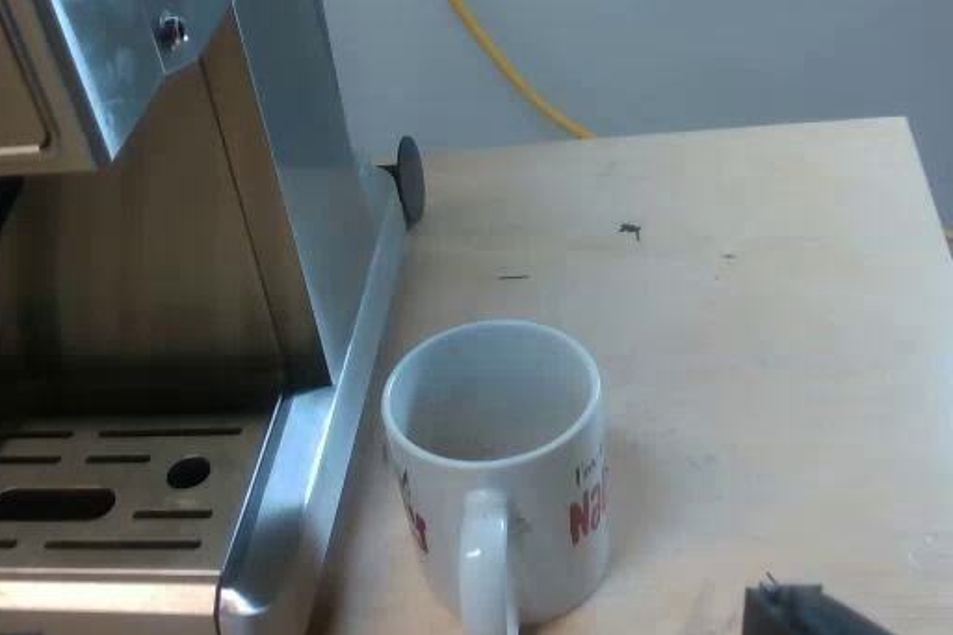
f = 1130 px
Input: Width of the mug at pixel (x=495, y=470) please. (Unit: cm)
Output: ~7.8 cm.
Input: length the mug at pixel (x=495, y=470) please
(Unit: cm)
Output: ~12.1 cm.
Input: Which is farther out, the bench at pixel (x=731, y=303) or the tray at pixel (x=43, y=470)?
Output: The bench.
